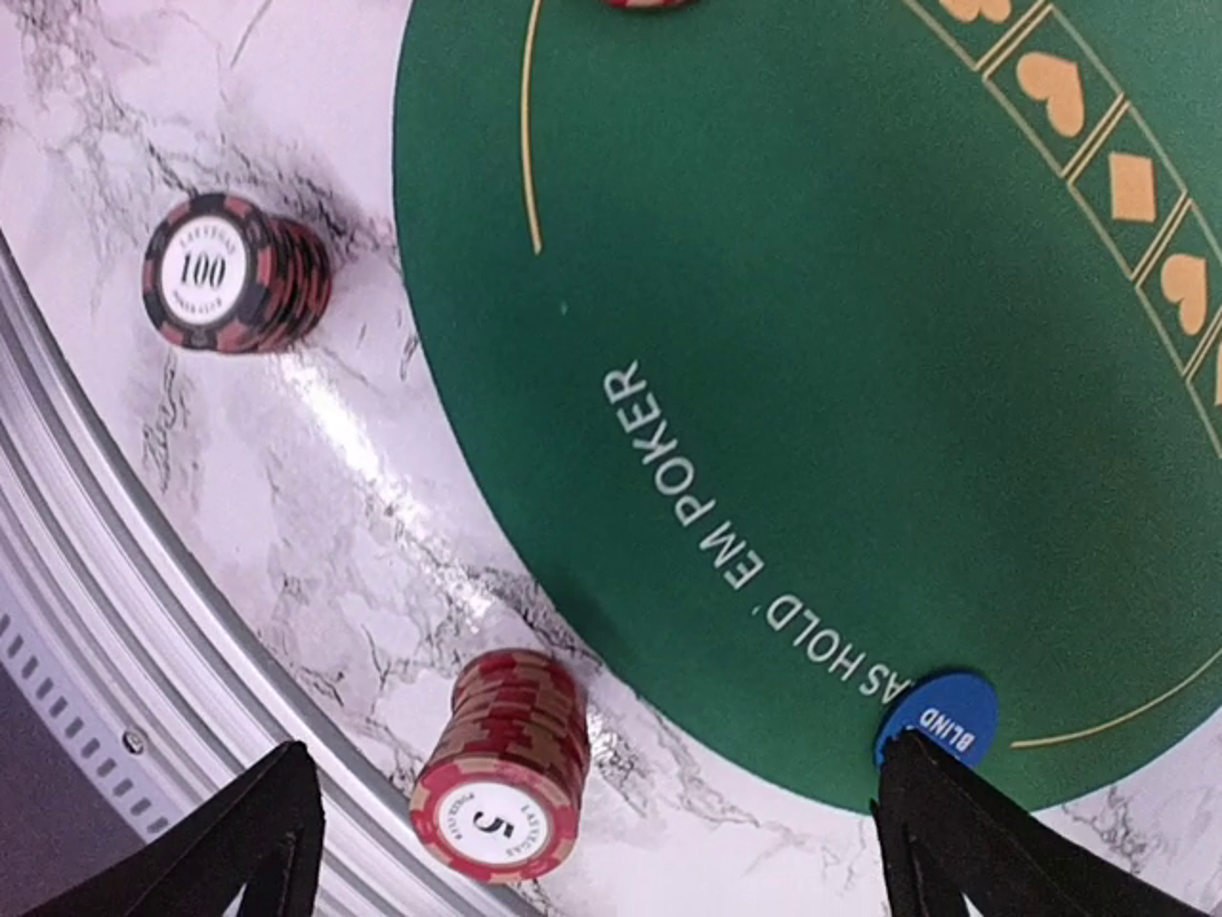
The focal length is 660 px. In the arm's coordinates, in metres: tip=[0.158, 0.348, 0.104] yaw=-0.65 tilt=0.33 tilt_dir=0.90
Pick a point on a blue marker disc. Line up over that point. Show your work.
Blue marker disc: pixel (951, 707)
Spot straight below the gripper: (596, 598)
Error right in the image ≈ 0.118 m
Error up in the image ≈ -0.045 m
Image right, in the arm's axes = (cos(yaw), sin(yaw)) = (cos(-0.65), sin(-0.65)) = (0.796, -0.605)
Image up, in the arm's axes = (-sin(yaw), cos(yaw)) = (0.605, 0.796)
Move = error right × image right + error up × image up = 0.118 × (0.796, -0.605) + (-0.045) × (0.605, 0.796) = (0.067, -0.107) m
Goal = tip + move = (0.158, 0.348) + (0.067, -0.107) = (0.225, 0.241) m
Distance to move = √(0.067² + (-0.107)²) = 0.126 m
Lined up before moving (within 0.02 m)? 0.126 ≥ 0.02, so no
